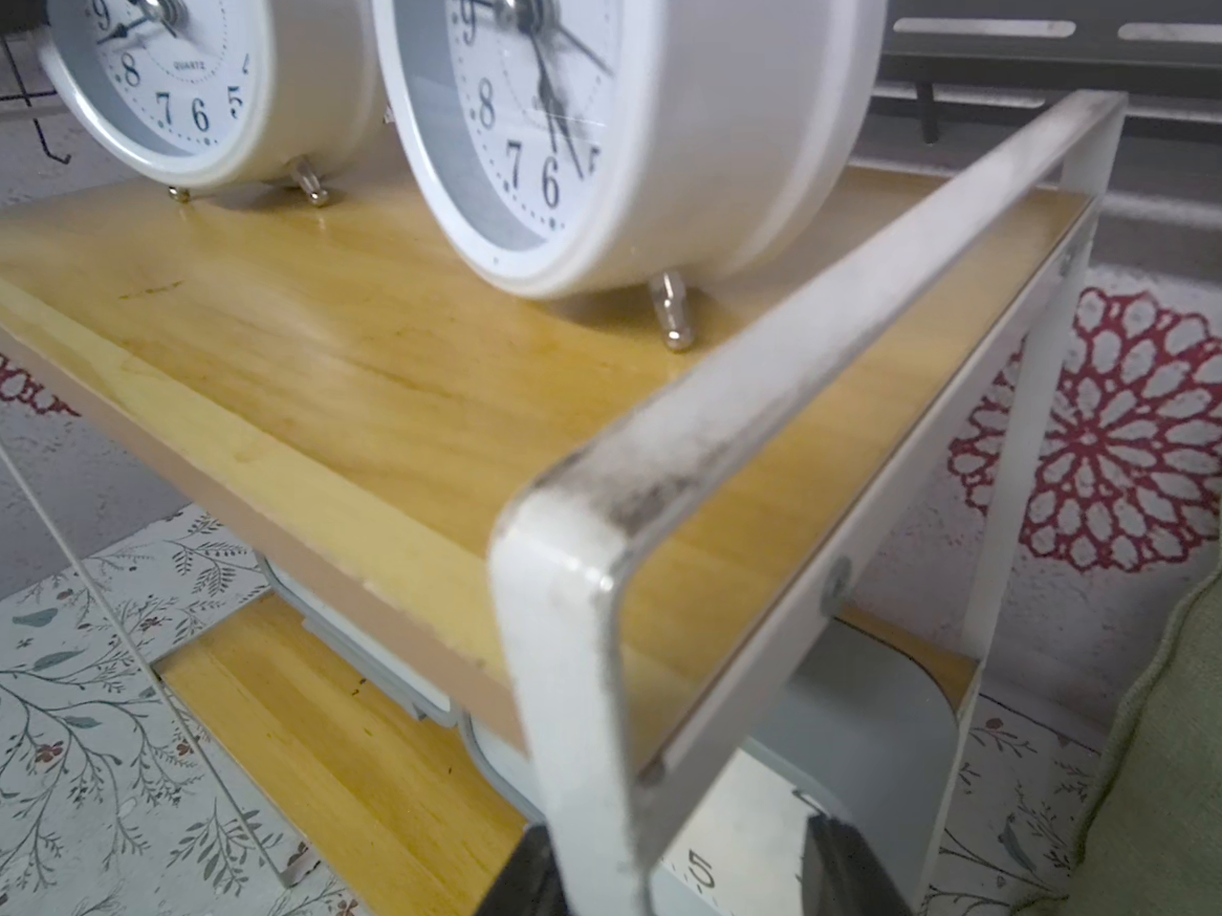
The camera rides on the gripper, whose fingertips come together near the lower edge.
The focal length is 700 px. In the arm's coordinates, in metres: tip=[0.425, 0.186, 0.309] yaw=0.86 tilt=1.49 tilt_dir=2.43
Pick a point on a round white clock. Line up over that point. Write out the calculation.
Round white clock: pixel (630, 11)
Spot straight below the gripper: (693, 868)
Error right in the picture ≈ -0.005 m
Error up in the picture ≈ 0.046 m
Picture right, in the arm's axes = (cos(yaw), sin(yaw)) = (cos(0.86), sin(0.86)) = (0.652, 0.758)
Picture up, in the arm's axes = (-sin(yaw), cos(yaw)) = (-0.758, 0.652)
Move = error right * picture right + error up * picture up = -0.005 * (0.652, 0.758) + 0.046 * (-0.758, 0.652) = (-0.038, 0.026) m
Target = tip + move = (0.425, 0.186) + (-0.038, 0.026) = (0.387, 0.212) m
Length of the move = sqrt((-0.038)^2 + 0.026^2) = 0.046 m
Already lined up (within 0.02 m)? 0.046 >= 0.02, so no
